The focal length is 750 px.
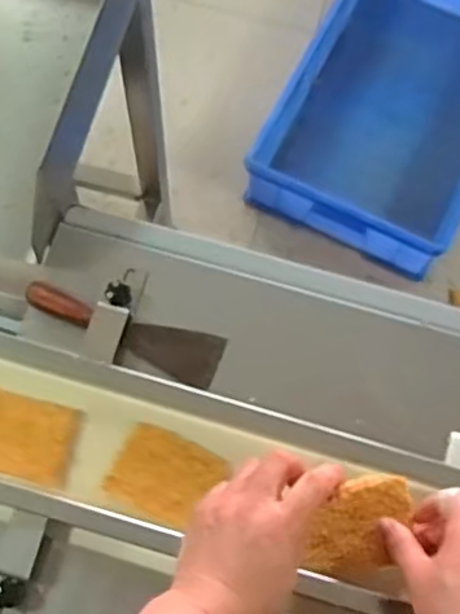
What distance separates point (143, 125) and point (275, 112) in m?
0.427

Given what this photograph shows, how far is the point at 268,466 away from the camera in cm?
51.6

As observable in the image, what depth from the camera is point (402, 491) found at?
0.587 metres

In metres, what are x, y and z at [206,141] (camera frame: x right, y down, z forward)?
(-0.051, -0.342, 1.610)

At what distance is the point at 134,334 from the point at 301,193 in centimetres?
80.5

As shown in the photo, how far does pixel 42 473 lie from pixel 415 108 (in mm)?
1209

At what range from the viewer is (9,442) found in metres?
0.623

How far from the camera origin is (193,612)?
0.458m

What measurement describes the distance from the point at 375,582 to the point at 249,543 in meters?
0.159

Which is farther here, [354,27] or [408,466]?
[354,27]

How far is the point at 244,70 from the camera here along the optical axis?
1.669 m

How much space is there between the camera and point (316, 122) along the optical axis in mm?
1520

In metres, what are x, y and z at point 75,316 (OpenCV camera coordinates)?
(-0.137, 0.010, 0.662)

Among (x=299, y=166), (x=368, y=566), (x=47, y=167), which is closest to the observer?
(x=368, y=566)

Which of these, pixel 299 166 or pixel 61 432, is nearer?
pixel 61 432

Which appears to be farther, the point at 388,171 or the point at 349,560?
the point at 388,171

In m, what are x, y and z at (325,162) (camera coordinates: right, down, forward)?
(0.183, -0.275, 1.486)

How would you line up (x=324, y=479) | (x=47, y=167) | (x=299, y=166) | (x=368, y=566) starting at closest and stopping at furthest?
(x=324, y=479) → (x=368, y=566) → (x=47, y=167) → (x=299, y=166)

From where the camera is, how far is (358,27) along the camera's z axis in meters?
1.603

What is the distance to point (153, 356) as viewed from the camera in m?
0.656

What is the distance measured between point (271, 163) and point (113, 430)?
2.930 feet

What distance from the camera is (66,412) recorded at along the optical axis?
63.6cm

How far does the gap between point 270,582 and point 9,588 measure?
0.234m
